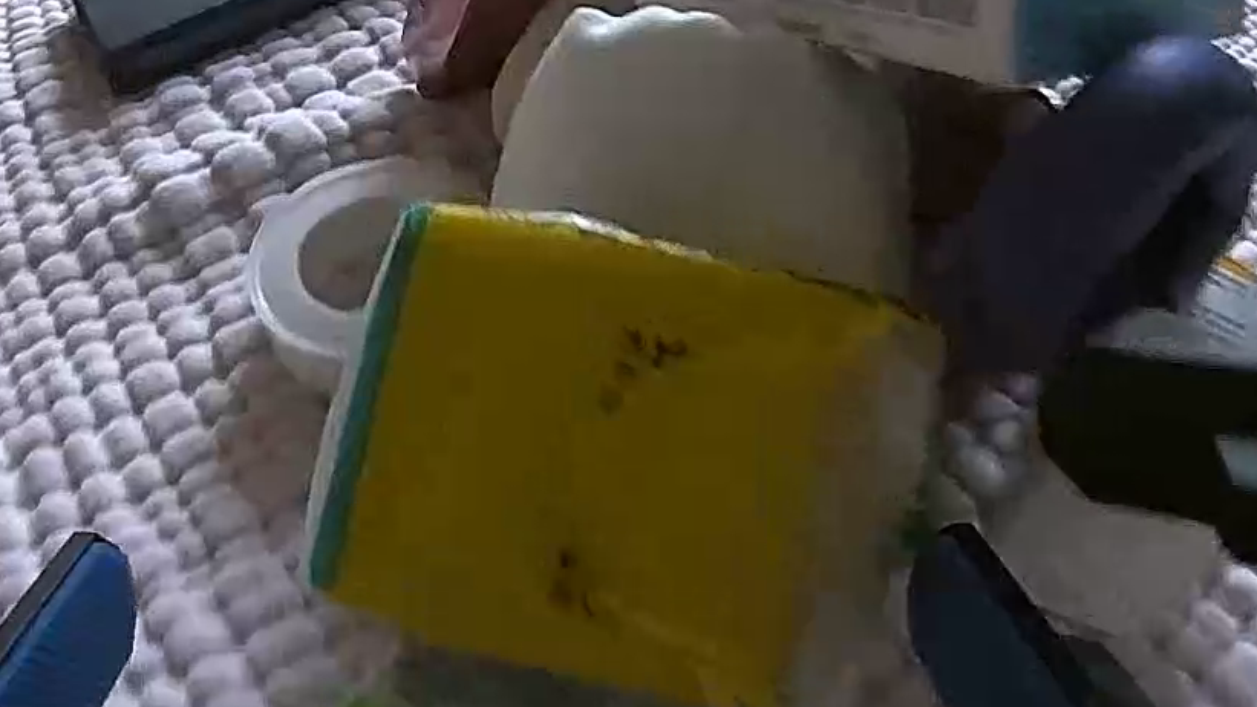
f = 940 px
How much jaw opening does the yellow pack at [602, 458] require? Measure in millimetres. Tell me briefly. Looks like 72 mm.
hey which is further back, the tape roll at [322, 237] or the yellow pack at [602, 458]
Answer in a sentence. I'd go with the tape roll.
